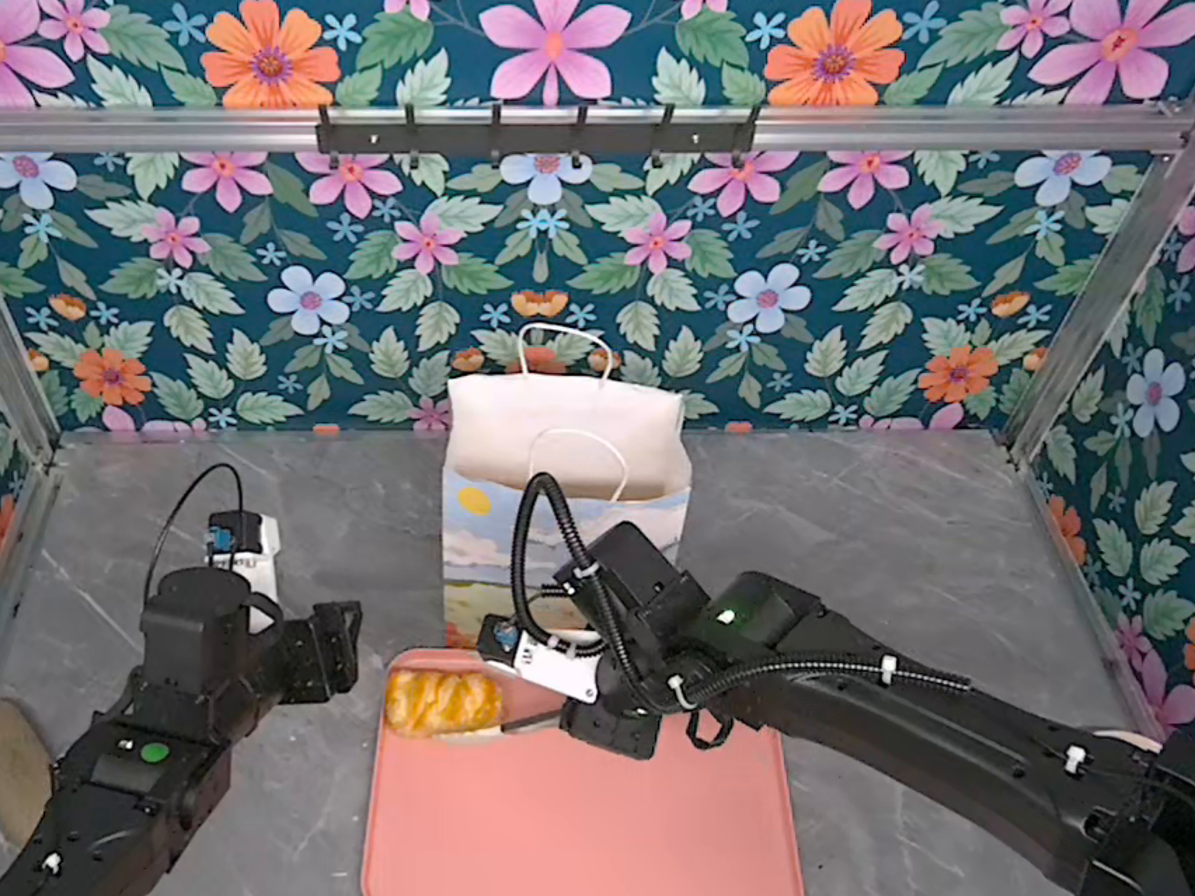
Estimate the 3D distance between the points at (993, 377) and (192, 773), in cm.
103.3
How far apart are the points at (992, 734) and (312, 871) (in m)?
0.606
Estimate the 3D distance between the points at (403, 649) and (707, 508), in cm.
38.7
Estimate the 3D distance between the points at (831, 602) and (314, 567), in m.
0.554
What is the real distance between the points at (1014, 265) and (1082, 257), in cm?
6.5
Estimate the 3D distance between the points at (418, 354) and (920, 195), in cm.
54.9
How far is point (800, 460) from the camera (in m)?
1.230
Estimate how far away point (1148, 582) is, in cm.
105.4
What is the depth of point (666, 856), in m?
0.908
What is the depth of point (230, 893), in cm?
90.3
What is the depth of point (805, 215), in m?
1.041
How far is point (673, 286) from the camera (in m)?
1.111
